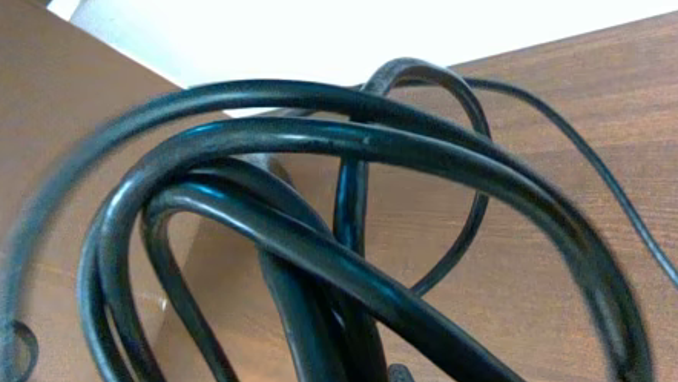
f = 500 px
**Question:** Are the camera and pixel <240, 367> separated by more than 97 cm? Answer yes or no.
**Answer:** no

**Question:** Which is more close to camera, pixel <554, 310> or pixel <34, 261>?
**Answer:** pixel <554, 310>

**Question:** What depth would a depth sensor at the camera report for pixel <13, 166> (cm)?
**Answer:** around 83.4 cm

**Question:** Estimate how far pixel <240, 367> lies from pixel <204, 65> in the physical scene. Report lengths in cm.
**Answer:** around 53.5 cm

